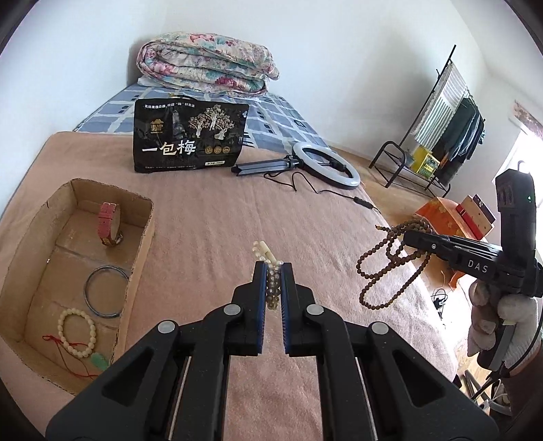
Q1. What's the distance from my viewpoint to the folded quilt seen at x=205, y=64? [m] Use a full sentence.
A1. Relative to the camera, the folded quilt seen at x=205, y=64 sits at a depth of 0.795 m.

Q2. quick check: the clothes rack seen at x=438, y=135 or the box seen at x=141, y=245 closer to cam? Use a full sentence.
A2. Comparing the clothes rack seen at x=438, y=135 and the box seen at x=141, y=245, the smaller distance from the camera belongs to the box.

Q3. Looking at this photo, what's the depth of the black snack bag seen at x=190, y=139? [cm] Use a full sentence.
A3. The black snack bag seen at x=190, y=139 has a depth from the camera of 38.2 cm.

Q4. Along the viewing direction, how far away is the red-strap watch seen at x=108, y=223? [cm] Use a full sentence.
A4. The depth of the red-strap watch seen at x=108, y=223 is 20.3 cm.

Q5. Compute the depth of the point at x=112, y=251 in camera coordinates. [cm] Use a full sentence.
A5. The point at x=112, y=251 appears at a camera distance of 23.0 cm.

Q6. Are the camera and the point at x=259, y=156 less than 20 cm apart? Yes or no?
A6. No.

